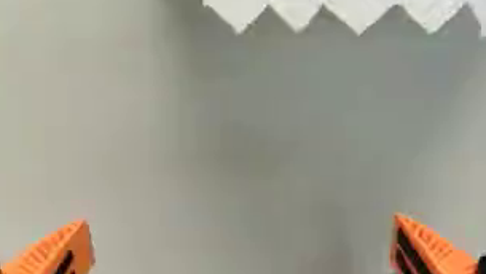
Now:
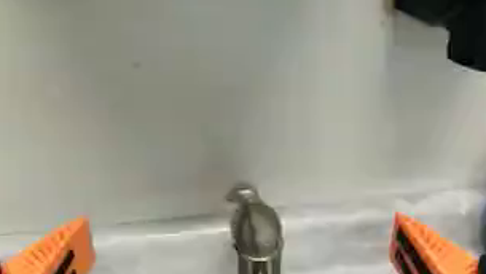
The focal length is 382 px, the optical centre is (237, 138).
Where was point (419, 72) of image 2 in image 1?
out of view
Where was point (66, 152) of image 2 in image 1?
[189, 242]
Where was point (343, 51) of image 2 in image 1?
out of view
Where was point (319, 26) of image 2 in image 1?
[467, 134]
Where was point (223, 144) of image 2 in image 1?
[349, 245]
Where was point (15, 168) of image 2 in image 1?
[136, 254]
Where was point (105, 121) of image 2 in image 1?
[234, 215]
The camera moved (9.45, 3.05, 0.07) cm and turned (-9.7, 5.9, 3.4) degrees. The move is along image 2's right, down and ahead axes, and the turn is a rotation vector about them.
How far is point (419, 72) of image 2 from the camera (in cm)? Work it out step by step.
Match in image 1: out of view, so can't triangulate
Estimated depth ≈ 40.3 cm
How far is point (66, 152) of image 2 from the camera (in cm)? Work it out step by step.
Match in image 1: (189, 242)
Lens distortion: small
With the camera's turn undone = (189, 242) rotated by (9.7, -5.9, -3.4) degrees = (155, 180)
Shift in x = 155 - 66 = 89 px
Pixels from centre = 155 - 237 = -82 px
Depth = (focal length · move right - pixels from centre · move ahead) / shift = (382 · 9.45 - (-82) · 0.07) / 89 = (3609.9 - (-5.74)) / 89 = 3615.64 / 89 = 40.6 cm
